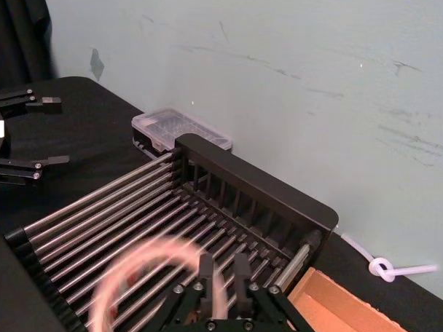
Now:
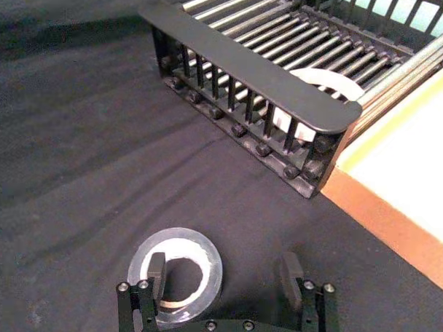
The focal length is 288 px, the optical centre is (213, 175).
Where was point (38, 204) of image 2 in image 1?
out of view
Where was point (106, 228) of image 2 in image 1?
out of view
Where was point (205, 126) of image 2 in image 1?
out of view
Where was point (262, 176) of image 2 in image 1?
out of view
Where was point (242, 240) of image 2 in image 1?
out of view
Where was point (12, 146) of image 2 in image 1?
out of view
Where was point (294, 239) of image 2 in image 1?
out of view
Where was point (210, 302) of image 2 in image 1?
out of view
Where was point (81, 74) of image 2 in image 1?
out of view
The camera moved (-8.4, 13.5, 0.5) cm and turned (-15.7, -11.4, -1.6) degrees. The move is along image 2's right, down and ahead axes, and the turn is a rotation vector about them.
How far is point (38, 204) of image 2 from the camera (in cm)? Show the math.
In image 1: out of view, so can't triangulate
Depth ~ 24.2 cm
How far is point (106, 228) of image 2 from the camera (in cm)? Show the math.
In image 1: out of view, so can't triangulate
Depth ~ 22.6 cm
